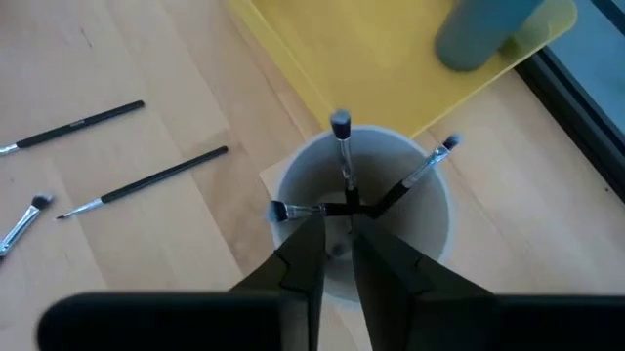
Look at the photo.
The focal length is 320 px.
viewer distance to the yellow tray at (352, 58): 28.0 cm.
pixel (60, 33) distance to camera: 28.5 cm.
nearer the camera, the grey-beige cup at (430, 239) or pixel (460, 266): The grey-beige cup at (430, 239).
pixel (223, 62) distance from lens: 27.9 cm.
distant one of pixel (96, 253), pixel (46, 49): Pixel (46, 49).
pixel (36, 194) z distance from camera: 25.2 cm.
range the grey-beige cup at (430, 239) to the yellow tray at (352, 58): 18.8 cm.
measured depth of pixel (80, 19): 28.8 cm.
